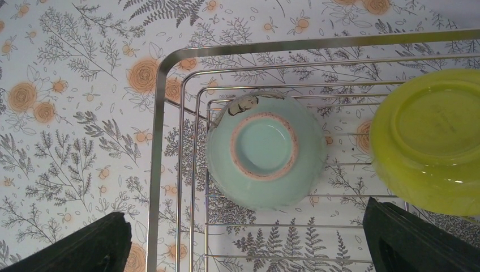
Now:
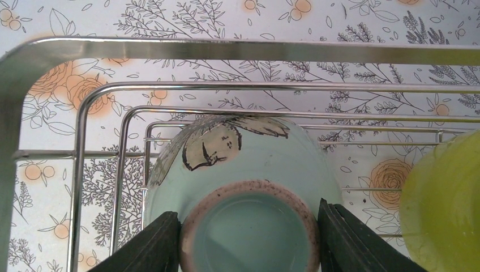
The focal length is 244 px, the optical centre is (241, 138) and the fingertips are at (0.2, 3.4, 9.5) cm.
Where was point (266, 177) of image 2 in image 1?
[269, 111]
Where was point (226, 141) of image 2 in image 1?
[250, 101]
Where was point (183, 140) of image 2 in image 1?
[227, 106]
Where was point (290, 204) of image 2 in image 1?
[281, 123]
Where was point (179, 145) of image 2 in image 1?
[225, 108]
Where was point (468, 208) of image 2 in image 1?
[394, 121]
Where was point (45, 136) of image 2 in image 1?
[147, 115]
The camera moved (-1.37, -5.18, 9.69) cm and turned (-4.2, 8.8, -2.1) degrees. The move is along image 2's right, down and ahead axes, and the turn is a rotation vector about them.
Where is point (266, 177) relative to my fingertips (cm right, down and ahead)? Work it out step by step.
Match in image 1: (269, 111)
Lens distortion: small
Corrected for the turn = (269, 111) rotated by (4.2, -8.8, 2.1) degrees = (233, 93)
Parallax in y = 93 - 177 = -84 px
Pixels from centre = 93 - 138 = -45 px
Depth = (focal length × move down - pixels from centre × move ahead) / parallax = (244 × (-5.18) - (-45) × 9.69) / (-84) = (-1263.92 - (-436.05)) / (-84) = -827.87 / (-84) = 9.9 cm
Right of the camera = (x - centre x) × depth / focal length = (266 - 241) × 9.9 / 244 = 1.0 cm
Down from the camera = (y - centre y) × depth / focal length = (177 - 138) × 9.9 / 244 = 1.6 cm
From the fingertips = (right, down, depth) - fingertips = (1.0, 1.6, 9.9) - (0.2, 3.4, 9.5) = (0.8, -1.8, 0.4) cm
Would the fingertips close on that exact spot? maybe
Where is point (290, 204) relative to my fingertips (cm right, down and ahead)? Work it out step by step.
Match in image 1: (281, 123)
Lens distortion: small
Corrected for the turn = (281, 123) rotated by (4.2, -8.8, 2.1) degrees = (244, 106)
Parallax in y = 106 - 204 = -98 px
Pixels from centre = 106 - 138 = -32 px
Depth = (focal length × move down - pixels from centre × move ahead) / parallax = (244 × (-5.18) - (-32) × 9.69) / (-98) = (-1263.92 - (-310.08)) / (-98) = -953.84 / (-98) = 9.7 cm
Right of the camera = (x - centre x) × depth / focal length = (290 - 241) × 9.7 / 244 = 1.9 cm
Down from the camera = (y - centre y) × depth / focal length = (204 - 138) × 9.7 / 244 = 2.6 cm
From the fingertips = (right, down, depth) - fingertips = (1.9, 2.6, 9.7) - (0.2, 3.4, 9.5) = (1.7, -0.8, 0.2) cm
Would the fingertips close on that exact spot? maybe
